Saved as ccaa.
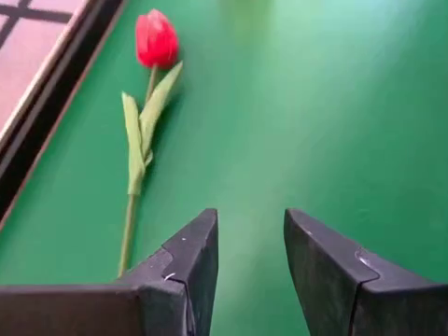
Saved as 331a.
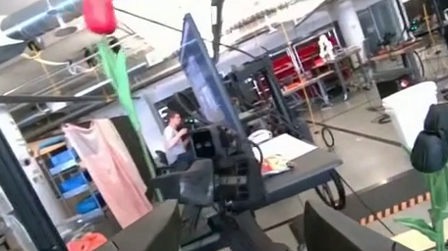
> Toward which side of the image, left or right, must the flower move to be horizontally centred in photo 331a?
Left
